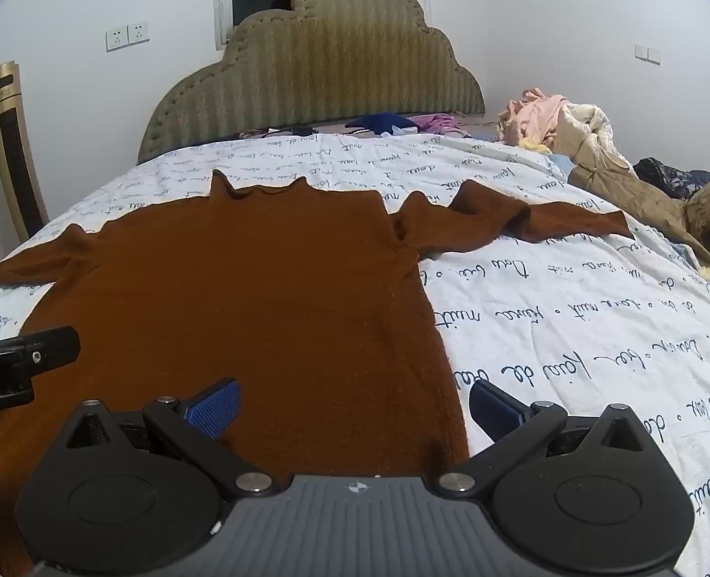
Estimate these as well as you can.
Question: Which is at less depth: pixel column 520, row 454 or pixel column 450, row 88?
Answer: Pixel column 520, row 454

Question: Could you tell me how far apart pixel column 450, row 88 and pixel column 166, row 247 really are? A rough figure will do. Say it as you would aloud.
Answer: One hundred eighty-eight centimetres

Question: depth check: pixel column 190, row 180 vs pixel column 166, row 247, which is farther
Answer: Pixel column 190, row 180

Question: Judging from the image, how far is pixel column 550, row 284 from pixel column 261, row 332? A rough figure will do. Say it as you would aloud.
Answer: Twenty-five centimetres

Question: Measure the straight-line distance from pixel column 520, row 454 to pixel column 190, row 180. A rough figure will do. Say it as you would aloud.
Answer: Sixty-two centimetres

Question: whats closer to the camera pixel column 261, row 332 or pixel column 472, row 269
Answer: Pixel column 261, row 332

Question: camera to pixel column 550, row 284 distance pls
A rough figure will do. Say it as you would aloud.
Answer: Twenty-eight centimetres

